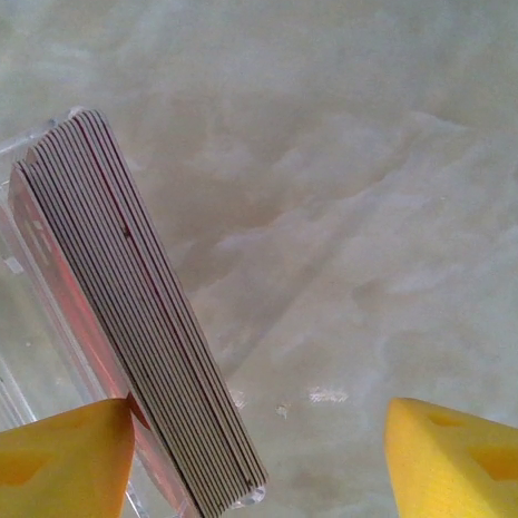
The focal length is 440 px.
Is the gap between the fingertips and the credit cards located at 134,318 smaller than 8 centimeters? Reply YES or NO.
YES
